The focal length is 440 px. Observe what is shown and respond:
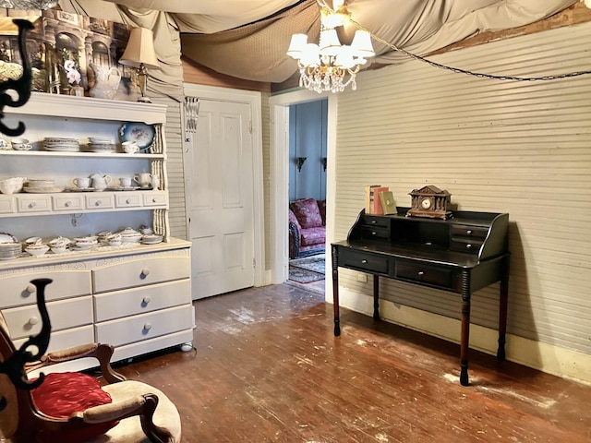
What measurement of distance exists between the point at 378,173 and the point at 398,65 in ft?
2.90

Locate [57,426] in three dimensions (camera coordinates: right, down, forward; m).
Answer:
(-0.74, 0.64, 1.38)

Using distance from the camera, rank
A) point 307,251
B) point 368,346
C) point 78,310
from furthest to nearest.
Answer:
1. point 307,251
2. point 368,346
3. point 78,310

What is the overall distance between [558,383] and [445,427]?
973 millimetres

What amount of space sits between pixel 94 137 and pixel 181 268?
110 cm

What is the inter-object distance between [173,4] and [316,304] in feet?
9.41

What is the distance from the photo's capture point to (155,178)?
3283 mm

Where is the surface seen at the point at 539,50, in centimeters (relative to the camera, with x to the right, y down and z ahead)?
(155, -108, 281)

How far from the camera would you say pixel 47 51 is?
2934mm

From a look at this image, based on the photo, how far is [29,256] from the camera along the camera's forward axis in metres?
2.78

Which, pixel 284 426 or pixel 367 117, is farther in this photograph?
pixel 367 117

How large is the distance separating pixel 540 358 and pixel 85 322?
3003mm

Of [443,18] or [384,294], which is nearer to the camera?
[443,18]

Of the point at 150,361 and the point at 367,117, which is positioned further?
the point at 367,117

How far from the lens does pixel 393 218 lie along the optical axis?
3432mm

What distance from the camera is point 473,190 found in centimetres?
322

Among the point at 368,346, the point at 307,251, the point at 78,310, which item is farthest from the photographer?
the point at 307,251

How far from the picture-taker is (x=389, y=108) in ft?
12.2

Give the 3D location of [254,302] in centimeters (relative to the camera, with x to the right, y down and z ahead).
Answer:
(-41, 81, 446)

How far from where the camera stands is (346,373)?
9.64 ft

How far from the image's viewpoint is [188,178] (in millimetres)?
4336

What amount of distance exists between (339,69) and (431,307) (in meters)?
1.98

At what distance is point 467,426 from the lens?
234 centimetres
